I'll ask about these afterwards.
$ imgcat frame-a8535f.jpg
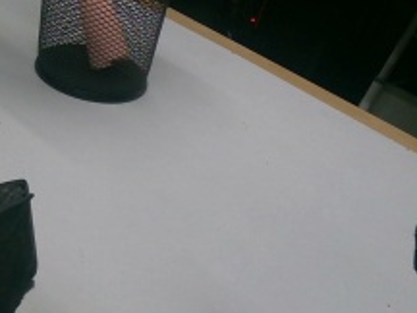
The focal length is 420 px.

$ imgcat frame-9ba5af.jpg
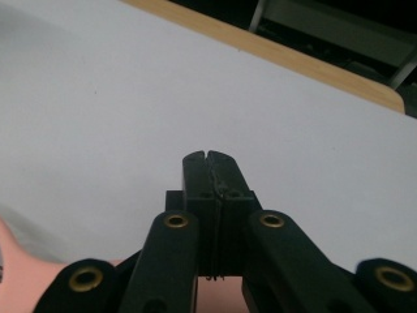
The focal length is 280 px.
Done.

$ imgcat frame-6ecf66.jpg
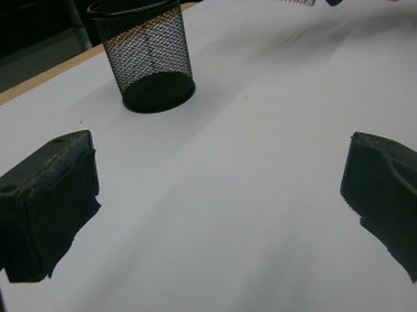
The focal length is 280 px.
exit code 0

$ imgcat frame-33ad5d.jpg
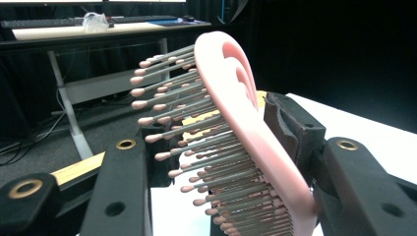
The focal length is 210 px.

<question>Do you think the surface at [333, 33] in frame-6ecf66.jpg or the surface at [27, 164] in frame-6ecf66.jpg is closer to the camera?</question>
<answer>the surface at [27, 164] in frame-6ecf66.jpg</answer>
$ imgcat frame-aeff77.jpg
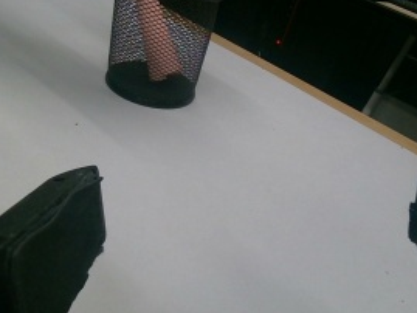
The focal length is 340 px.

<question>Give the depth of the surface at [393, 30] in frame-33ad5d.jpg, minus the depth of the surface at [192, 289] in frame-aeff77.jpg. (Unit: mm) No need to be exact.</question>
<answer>624mm</answer>
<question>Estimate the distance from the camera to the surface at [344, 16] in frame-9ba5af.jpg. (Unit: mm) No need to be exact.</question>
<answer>roughly 1439mm</answer>
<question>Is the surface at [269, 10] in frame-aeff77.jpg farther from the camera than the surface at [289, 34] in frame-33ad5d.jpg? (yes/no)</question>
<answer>yes</answer>
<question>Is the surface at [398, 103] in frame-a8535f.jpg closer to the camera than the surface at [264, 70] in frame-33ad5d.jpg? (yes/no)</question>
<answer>no</answer>
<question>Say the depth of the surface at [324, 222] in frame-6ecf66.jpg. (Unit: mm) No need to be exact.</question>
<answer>roughly 171mm</answer>
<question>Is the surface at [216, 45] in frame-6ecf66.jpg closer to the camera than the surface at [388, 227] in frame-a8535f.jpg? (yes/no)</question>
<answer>no</answer>
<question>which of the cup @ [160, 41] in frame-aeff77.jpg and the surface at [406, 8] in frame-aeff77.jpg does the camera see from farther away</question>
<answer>the surface at [406, 8] in frame-aeff77.jpg</answer>
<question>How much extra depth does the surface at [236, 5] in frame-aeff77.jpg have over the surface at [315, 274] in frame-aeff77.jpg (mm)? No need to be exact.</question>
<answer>roughly 1392mm</answer>
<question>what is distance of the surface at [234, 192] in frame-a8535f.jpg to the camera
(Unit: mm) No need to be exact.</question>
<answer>roughly 253mm</answer>
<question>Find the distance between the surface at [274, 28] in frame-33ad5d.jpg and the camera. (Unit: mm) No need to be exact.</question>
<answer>roughly 1256mm</answer>
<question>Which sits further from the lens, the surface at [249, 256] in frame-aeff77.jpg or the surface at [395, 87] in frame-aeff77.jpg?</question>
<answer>the surface at [395, 87] in frame-aeff77.jpg</answer>
